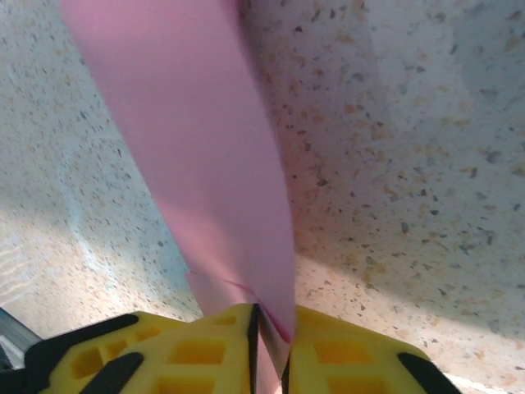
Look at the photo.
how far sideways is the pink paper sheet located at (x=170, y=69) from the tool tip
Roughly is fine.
Left by 3 cm
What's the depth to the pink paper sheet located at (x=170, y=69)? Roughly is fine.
11 cm
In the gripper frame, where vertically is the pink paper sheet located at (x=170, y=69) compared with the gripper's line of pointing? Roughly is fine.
Up by 6 cm
